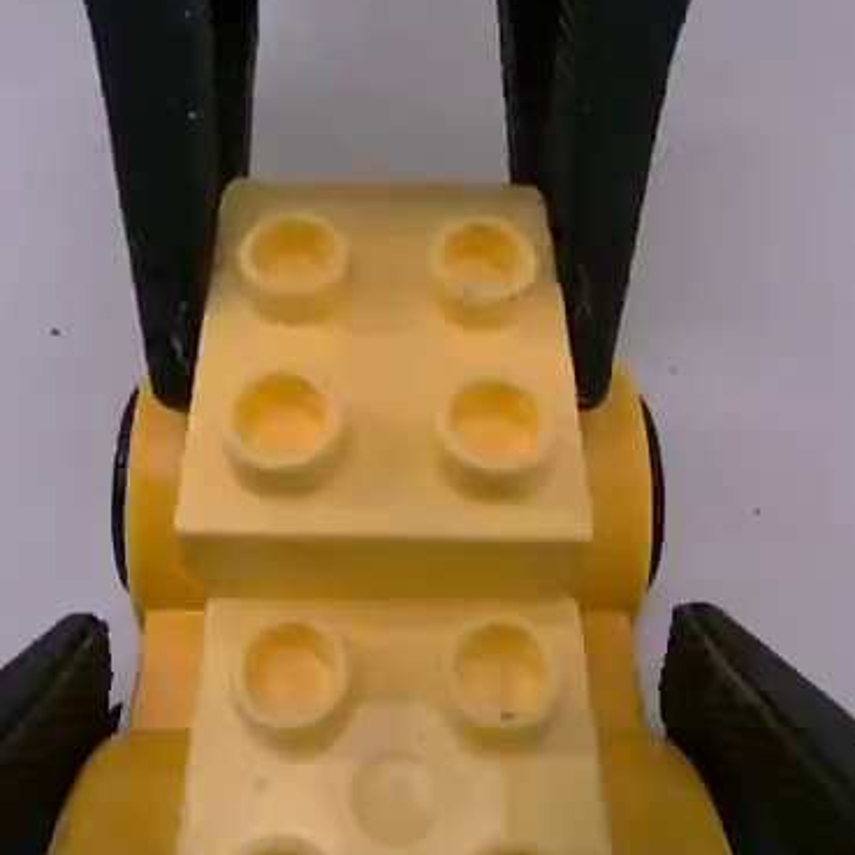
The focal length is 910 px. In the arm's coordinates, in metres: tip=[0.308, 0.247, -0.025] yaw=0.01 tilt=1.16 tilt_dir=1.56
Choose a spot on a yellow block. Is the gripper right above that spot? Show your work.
Yellow block: pixel (385, 355)
Spot straight below the gripper: (398, 663)
Gap right in the picture ≈ -0.002 m
Gap up in the picture ≈ 0.014 m
Picture right, in the arm's axes = (cos(yaw), sin(yaw)) = (cos(0.01), sin(0.01)) = (1.000, 0.010)
Picture up, in the arm's axes = (-sin(yaw), cos(yaw)) = (-0.010, 1.000)
Move = gap right * picture right + gap up * picture up = -0.002 * (1.000, 0.010) + 0.014 * (-0.010, 1.000) = (-0.002, 0.014) m
New position = tip + move = (0.308, 0.247) + (-0.002, 0.014) = (0.306, 0.261) m
Length of the move = sqrt((-0.002)^2 + 0.014^2) = 0.014 m
Lined up (within 0.02 m)? 0.014 < 0.02, so yes
